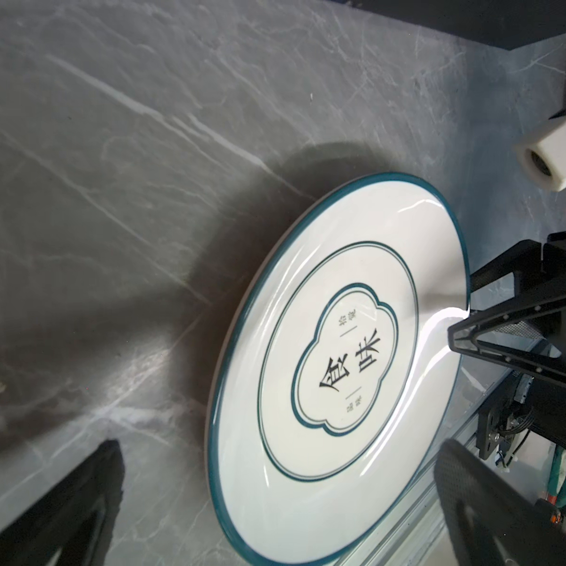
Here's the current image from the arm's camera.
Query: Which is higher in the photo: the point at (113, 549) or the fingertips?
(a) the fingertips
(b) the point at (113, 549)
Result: a
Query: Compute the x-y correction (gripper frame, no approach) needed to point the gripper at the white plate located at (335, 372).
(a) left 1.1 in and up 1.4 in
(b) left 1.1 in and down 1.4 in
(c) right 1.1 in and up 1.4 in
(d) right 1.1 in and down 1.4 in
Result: d
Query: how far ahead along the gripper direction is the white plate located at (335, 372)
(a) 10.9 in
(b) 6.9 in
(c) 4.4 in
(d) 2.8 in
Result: d
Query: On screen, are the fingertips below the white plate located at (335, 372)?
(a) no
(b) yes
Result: b
